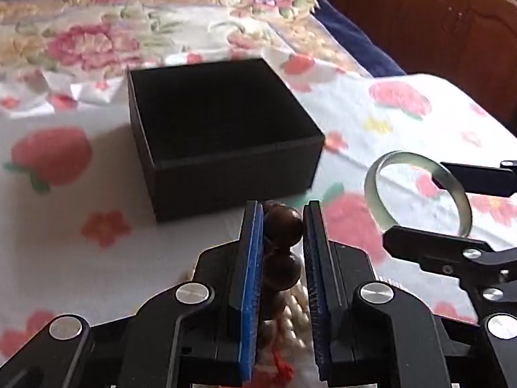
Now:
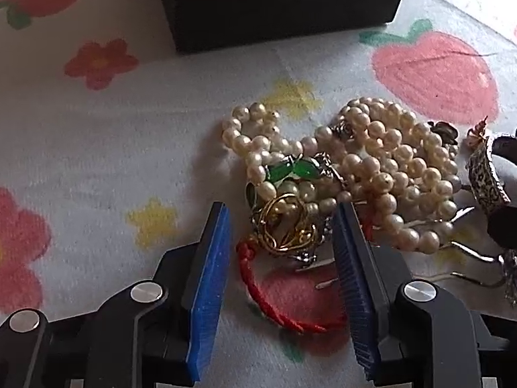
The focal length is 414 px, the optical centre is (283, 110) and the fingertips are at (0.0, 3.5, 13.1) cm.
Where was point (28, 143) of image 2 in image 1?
[61, 282]
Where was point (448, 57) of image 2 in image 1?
[352, 214]
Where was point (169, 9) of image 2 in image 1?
[150, 191]
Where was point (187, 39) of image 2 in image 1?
[163, 215]
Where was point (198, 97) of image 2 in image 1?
[172, 256]
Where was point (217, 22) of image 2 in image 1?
[183, 205]
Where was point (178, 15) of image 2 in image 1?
[156, 203]
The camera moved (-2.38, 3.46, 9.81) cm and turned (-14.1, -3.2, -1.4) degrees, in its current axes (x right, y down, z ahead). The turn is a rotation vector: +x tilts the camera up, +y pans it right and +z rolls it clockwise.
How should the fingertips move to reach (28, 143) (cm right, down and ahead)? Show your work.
Match in image 1: (61, 282)
Lens distortion: too large to triangulate
Depth ~ 14.8 cm
Right of the camera ~ -10.6 cm
Down from the camera ~ 1.4 cm
From the fingertips = (right, down, depth) - fingertips = (-10.6, 1.4, 14.8) - (0.0, 3.5, 13.1) = (-10.6, -2.1, 1.7) cm
Would the fingertips close on that exact spot? no
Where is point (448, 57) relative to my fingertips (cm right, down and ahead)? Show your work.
Match in image 1: (352, 214)
Lens distortion: too large to triangulate
Depth ~ 22.2 cm
Right of the camera ~ 9.4 cm
Down from the camera ~ -3.1 cm
From the fingertips = (right, down, depth) - fingertips = (9.4, -3.1, 22.2) - (0.0, 3.5, 13.1) = (9.4, -6.6, 9.1) cm
Would the fingertips close on that exact spot? no
